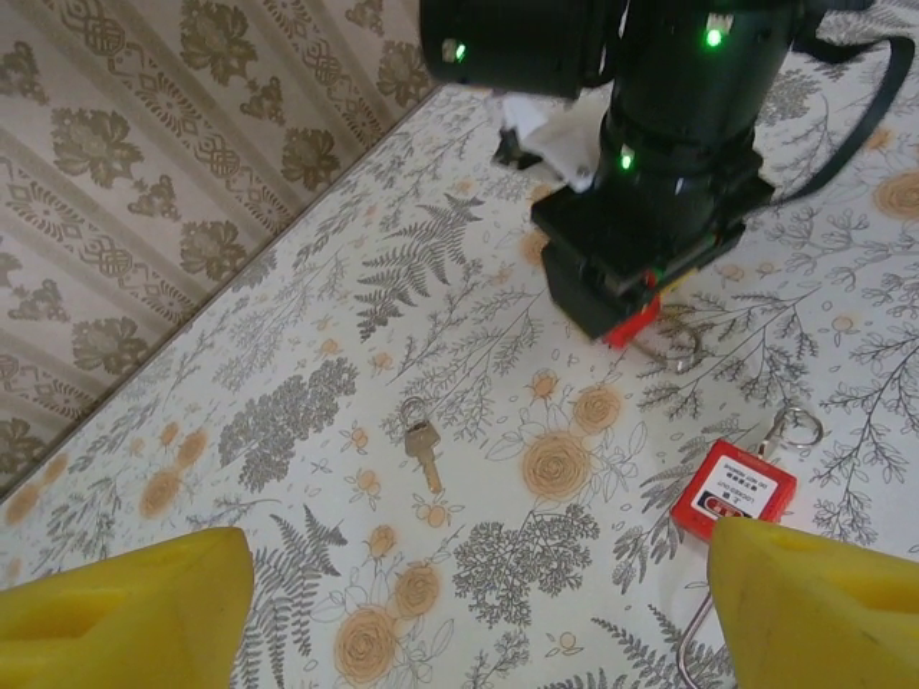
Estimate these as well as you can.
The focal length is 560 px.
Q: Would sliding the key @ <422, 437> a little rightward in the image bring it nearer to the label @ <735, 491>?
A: Yes.
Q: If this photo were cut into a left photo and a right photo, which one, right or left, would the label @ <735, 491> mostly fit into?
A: Right.
